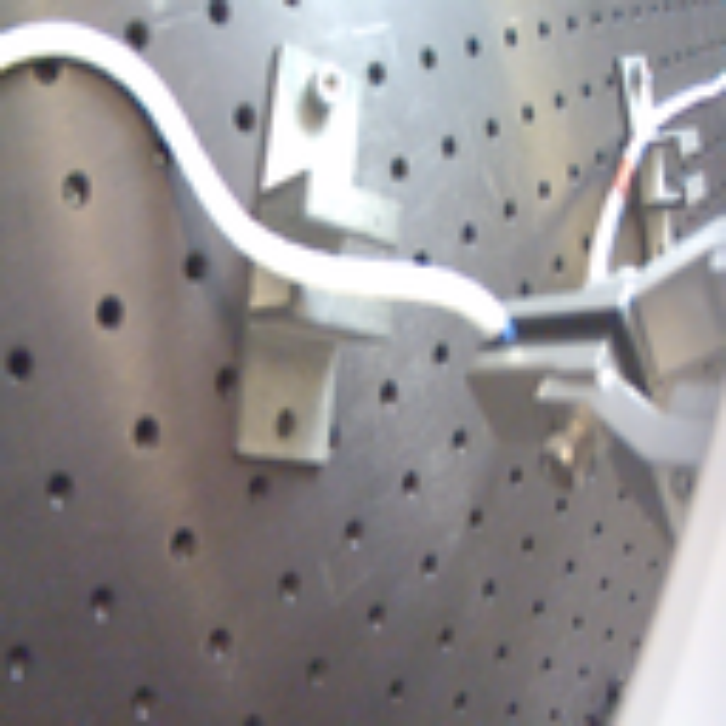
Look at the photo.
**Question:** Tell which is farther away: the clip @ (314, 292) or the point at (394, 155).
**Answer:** It's the point at (394, 155).

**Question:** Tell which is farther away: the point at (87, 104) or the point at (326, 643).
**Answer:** It's the point at (326, 643).

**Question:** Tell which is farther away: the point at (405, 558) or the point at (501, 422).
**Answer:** It's the point at (405, 558).

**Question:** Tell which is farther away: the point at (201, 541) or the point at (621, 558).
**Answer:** It's the point at (621, 558).

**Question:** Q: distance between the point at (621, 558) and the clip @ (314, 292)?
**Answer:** The distance is about 20.3cm.

